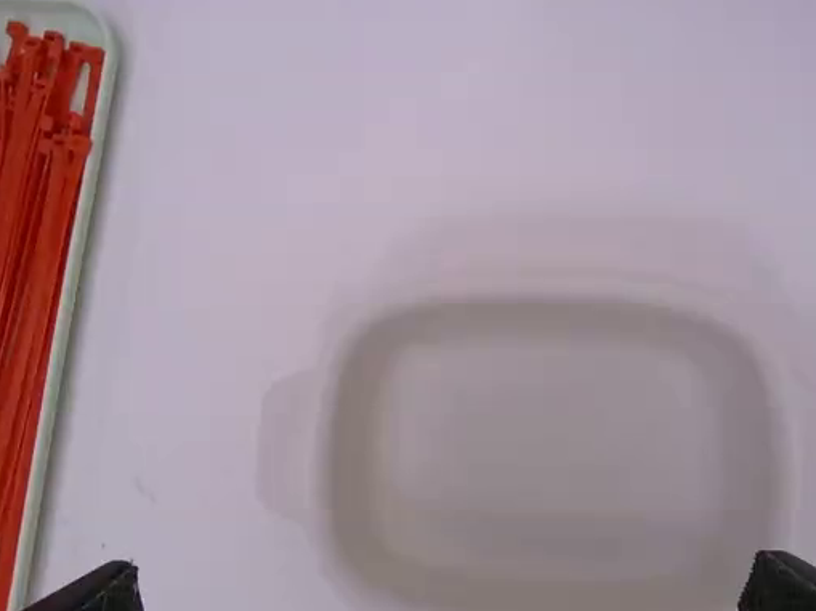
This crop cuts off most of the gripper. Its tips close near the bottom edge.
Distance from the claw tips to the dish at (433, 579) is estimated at 20.6 cm.
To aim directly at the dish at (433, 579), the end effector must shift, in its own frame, down.
